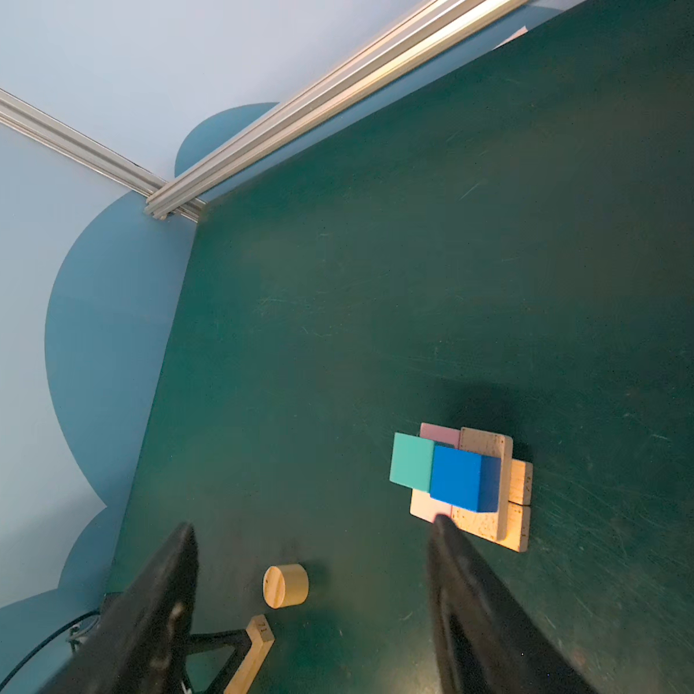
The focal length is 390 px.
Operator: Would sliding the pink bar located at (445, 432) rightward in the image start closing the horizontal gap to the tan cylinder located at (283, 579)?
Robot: No.
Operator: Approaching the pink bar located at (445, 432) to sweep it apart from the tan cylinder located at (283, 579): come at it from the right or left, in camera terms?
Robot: Left.
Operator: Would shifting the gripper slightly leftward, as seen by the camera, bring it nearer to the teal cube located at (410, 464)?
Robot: No.
